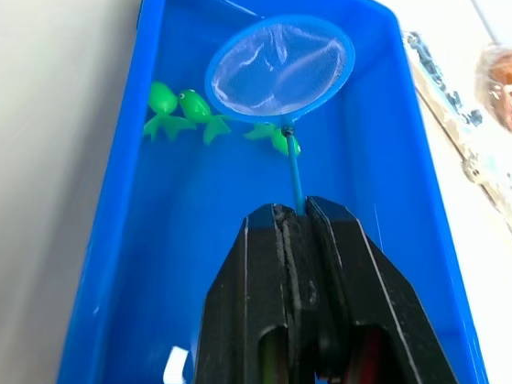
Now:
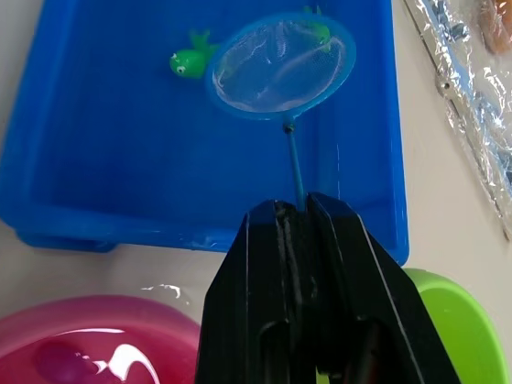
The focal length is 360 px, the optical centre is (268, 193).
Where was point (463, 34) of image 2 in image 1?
[482, 119]
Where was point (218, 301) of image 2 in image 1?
on the gripper
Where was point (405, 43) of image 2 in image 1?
[428, 137]
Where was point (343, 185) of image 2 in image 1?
hidden
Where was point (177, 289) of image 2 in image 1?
out of view
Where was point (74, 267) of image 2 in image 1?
out of view
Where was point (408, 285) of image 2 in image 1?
on the gripper
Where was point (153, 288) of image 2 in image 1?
out of view
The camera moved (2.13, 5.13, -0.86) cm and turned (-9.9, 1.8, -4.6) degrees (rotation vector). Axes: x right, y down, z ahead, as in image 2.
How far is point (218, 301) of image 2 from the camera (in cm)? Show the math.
In image 1: it moves with the camera, so can't triangulate
Depth ≈ 6.2 cm
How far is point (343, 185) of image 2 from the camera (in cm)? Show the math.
In image 1: hidden, so can't triangulate
Depth ≈ 24.6 cm
